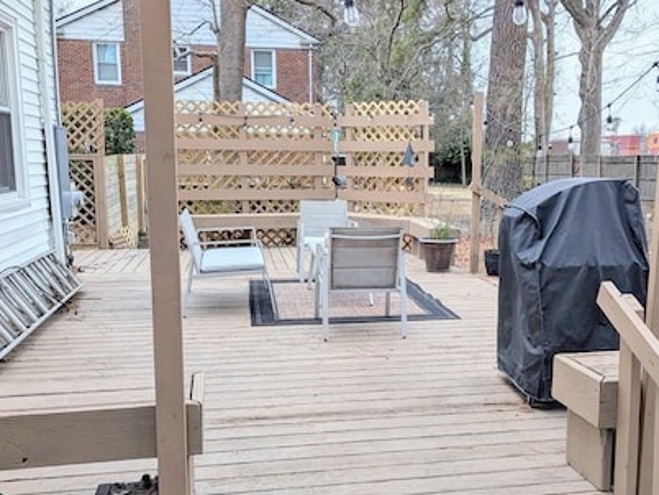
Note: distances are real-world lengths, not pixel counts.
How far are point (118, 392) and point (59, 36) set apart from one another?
19755mm

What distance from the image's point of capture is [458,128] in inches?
909

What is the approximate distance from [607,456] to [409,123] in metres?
6.68

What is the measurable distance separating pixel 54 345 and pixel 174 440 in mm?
2719

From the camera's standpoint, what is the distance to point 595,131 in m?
13.6

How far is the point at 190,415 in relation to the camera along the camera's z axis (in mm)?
2095

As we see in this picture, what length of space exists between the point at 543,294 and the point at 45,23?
211 inches

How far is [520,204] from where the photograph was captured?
3454 millimetres

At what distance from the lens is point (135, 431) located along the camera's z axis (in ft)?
6.84

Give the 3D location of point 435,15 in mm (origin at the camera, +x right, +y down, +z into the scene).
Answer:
(2610, -5668, 17825)

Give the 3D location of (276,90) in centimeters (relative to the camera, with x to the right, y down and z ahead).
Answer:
(-147, -439, 2073)

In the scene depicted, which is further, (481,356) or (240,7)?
(240,7)

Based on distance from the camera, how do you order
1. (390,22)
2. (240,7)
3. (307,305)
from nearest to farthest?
(307,305)
(240,7)
(390,22)

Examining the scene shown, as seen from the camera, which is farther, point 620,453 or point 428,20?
point 428,20

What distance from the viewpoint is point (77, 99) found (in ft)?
67.4

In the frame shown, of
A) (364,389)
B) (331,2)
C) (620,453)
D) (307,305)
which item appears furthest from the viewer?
(331,2)

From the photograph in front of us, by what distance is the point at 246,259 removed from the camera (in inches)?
216

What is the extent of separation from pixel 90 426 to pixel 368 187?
746cm

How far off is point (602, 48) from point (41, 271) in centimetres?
1100

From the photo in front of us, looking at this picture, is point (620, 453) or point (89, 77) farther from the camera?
point (89, 77)

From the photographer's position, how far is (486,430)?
2938mm

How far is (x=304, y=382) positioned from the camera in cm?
362

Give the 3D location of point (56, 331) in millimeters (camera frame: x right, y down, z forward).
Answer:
(-1777, 558, 4823)
